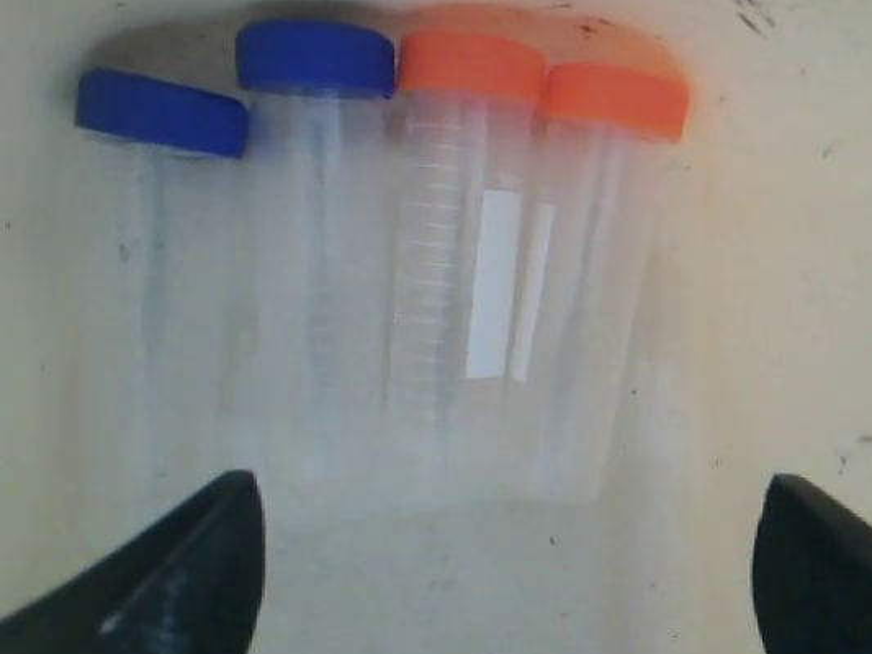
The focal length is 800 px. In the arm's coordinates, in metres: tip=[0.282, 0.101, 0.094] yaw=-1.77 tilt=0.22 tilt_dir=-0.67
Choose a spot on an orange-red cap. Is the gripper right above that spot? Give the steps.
Orange-red cap: pixel (642, 102)
Going straight down, the gripper lands at: (477, 381)
Gap right in the picture ≈ 0.037 m
Gap up in the picture ≈ 0.071 m
Picture right, in the arm's axes = (cos(yaw), sin(yaw)) = (cos(-1.77), sin(-1.77)) = (-0.198, -0.980)
Picture up, in the arm's axes = (-sin(yaw), cos(yaw)) = (0.980, -0.198)
Move = gap right × picture right + gap up × picture up = 0.037 × (-0.198, -0.980) + 0.071 × (0.980, -0.198) = (0.062, -0.050) m
Target = tip + move = (0.282, 0.101) + (0.062, -0.050) = (0.344, 0.051) m
Distance to move = √(0.062² + (-0.050)²) = 0.080 m
Lined up (within 0.02 m)? 0.080 ≥ 0.02, so no
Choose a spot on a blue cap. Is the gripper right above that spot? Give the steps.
Blue cap: pixel (121, 105)
Going straight down, the gripper lands at: (477, 381)
Gap right in the picture ≈ -0.074 m
Gap up in the picture ≈ 0.066 m
Picture right, in the arm's axes = (cos(yaw), sin(yaw)) = (cos(-1.77), sin(-1.77)) = (-0.198, -0.980)
Picture up, in the arm's axes = (-sin(yaw), cos(yaw)) = (0.980, -0.198)
Move = gap right × picture right + gap up × picture up = -0.074 × (-0.198, -0.980) + 0.066 × (0.980, -0.198) = (0.079, 0.059) m
Target = tip + move = (0.282, 0.101) + (0.079, 0.059) = (0.361, 0.160) m
Distance to move = √(0.079² + 0.059²) = 0.099 m
Lined up (within 0.02 m)? 0.099 ≥ 0.02, so no
